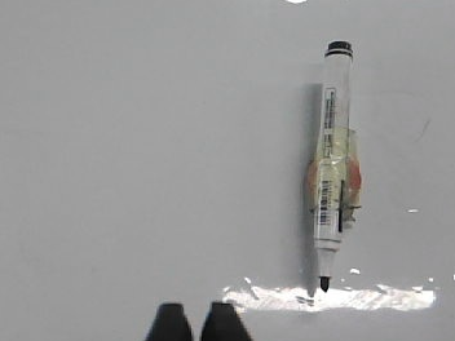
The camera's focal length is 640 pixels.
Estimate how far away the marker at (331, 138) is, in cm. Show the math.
True size ~ 12.7 cm
Endpoints: (331, 43), (331, 274)
Size in pixels = 274 - 43 = 231 px
Depth = focal length * true size / size in pixels = 640 * 12.7 / 231 = 35.2 cm
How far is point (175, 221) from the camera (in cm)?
35.0
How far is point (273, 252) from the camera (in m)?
0.347
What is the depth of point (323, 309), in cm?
33.9
